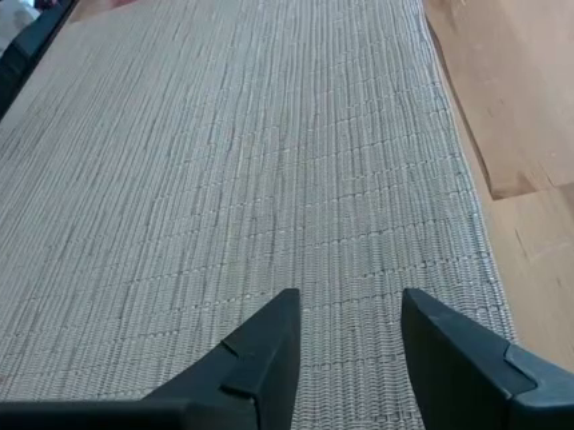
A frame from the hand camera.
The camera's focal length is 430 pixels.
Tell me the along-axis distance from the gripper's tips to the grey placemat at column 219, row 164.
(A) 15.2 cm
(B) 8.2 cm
(A) 15.2 cm
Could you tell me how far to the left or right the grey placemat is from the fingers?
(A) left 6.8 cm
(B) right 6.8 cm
(A) left 6.8 cm
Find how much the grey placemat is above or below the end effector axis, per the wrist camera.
Up 0.9 cm
